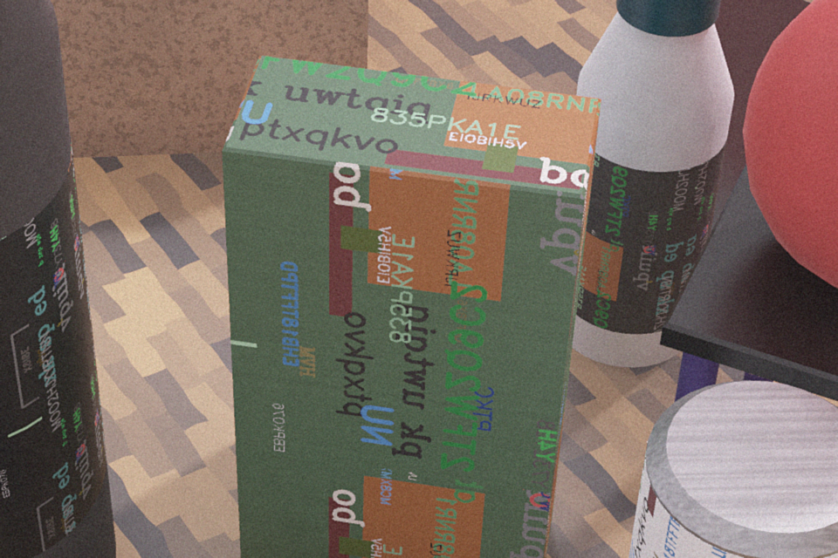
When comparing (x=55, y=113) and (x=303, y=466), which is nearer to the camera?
(x=55, y=113)

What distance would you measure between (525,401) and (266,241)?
7.9cm

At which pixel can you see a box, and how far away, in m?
(401, 309), 0.486 m

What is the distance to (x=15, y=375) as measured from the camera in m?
0.48

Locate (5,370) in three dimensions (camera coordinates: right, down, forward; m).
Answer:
(-0.100, 0.022, 0.475)

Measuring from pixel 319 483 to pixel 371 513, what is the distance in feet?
0.06

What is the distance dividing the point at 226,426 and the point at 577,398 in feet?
0.37

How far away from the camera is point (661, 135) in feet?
1.88

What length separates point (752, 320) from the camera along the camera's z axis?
47.5 centimetres

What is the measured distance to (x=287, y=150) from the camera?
18.18 inches

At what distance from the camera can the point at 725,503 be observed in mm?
418

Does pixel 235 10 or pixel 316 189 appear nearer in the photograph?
pixel 316 189

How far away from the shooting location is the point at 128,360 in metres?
0.63

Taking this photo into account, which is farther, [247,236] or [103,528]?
[103,528]

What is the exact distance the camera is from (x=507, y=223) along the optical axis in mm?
462

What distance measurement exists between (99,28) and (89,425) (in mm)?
199

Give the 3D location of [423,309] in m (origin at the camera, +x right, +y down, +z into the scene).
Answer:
(0.001, 0.008, 0.485)

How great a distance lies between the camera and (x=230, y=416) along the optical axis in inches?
24.27
